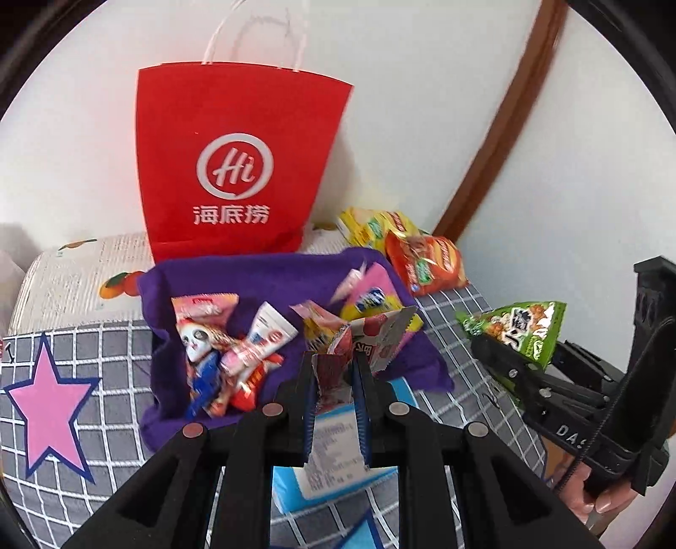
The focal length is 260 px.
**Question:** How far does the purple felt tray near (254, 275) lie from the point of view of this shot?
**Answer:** The distance from the camera to the purple felt tray near (254, 275) is 13.2 inches.

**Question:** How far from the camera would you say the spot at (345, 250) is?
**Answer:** Seen from the camera, the spot at (345, 250) lies at a depth of 17.0 inches.

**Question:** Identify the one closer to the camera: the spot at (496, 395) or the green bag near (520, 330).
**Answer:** Checking the spot at (496, 395) against the green bag near (520, 330), the one with less depth is the green bag near (520, 330).

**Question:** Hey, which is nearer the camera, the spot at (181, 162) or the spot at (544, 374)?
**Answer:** Between the spot at (181, 162) and the spot at (544, 374), the one more in the foreground is the spot at (544, 374).

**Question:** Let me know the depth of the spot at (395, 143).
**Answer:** In this image, the depth of the spot at (395, 143) is roughly 17.2 inches.

